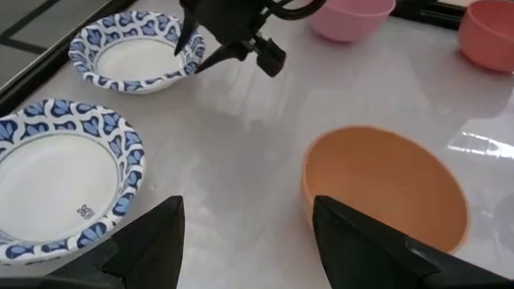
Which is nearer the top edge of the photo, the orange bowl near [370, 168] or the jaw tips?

the orange bowl near [370, 168]

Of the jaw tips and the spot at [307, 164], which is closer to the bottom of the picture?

the jaw tips

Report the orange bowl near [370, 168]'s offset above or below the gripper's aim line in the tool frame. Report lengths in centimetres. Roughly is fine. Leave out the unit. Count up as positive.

-9

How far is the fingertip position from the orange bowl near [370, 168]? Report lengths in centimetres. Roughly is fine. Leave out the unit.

31

